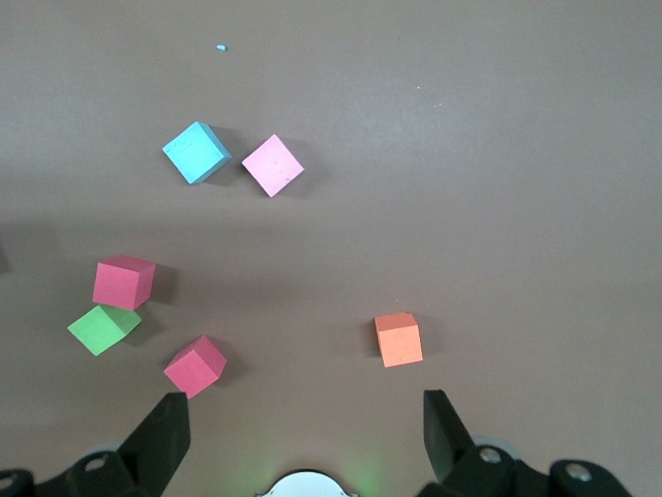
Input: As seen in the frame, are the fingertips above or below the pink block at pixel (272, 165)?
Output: below
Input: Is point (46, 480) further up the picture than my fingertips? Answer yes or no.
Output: no
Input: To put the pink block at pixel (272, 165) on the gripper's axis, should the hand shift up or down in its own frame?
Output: up
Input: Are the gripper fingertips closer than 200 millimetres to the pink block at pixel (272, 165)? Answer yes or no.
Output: no
